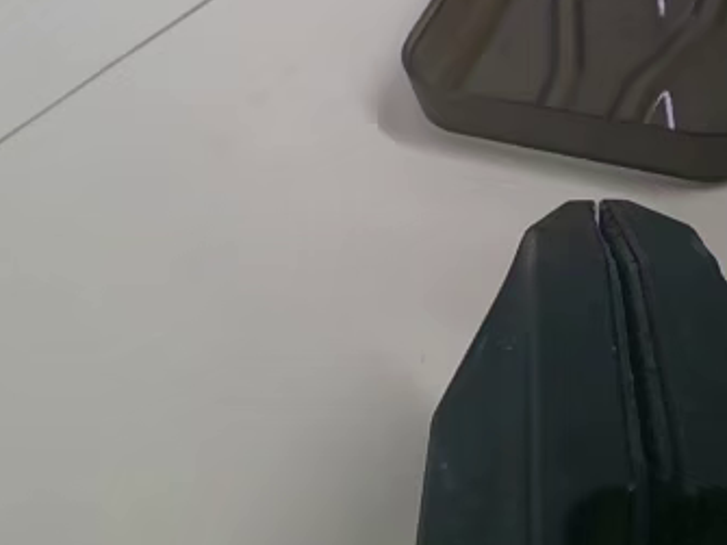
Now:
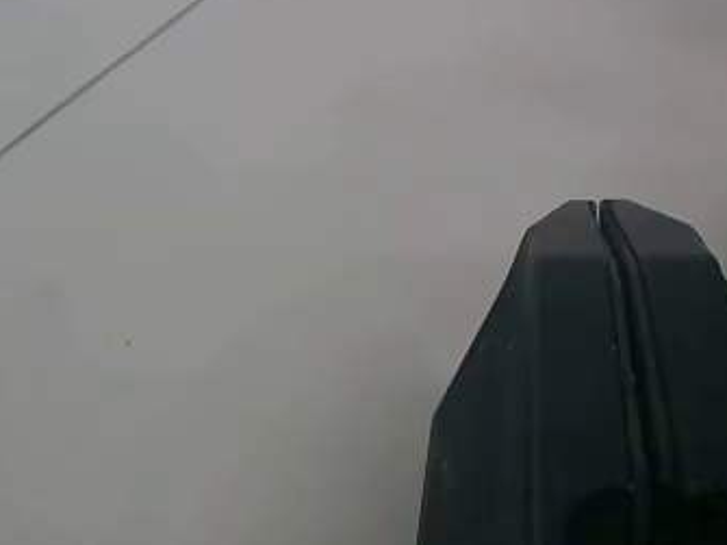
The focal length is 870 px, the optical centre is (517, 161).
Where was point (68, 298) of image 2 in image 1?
[213, 233]
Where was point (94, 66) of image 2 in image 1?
[215, 19]
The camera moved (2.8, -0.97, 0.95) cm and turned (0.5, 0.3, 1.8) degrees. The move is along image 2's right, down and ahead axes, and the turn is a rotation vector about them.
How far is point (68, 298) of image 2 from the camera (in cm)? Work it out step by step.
Same point in image 1: (213, 233)
Lens distortion: small
With the camera's turn undone = (213, 233) rotated by (-0.5, -0.3, -1.8) degrees = (210, 250)
Shift in x = 210 − 68 = 142 px
Pixels from centre = 210 − 517 = -307 px
Depth = (focal length × move right − pixels from centre × move ahead) ÷ shift = (870 × 2.8 − (-307) × 0.95) ÷ 142 = (2436 − (-291.65)) ÷ 142 = 2727.65 ÷ 142 = 19.2 cm
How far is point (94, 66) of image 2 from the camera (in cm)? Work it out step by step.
Same point in image 1: (215, 19)
Lens distortion: small
With the camera's turn undone = (215, 19) rotated by (-0.5, -0.3, -1.8) degrees = (206, 36)
Shift in x = 206 − 94 = 112 px
Pixels from centre = 206 − 517 = -311 px
Depth = (focal length × move right − pixels from centre × move ahead) ÷ shift = (870 × 2.8 − (-311) × 0.95) ÷ 112 = (2436 − (-295.45)) ÷ 112 = 2731.45 ÷ 112 = 24.4 cm
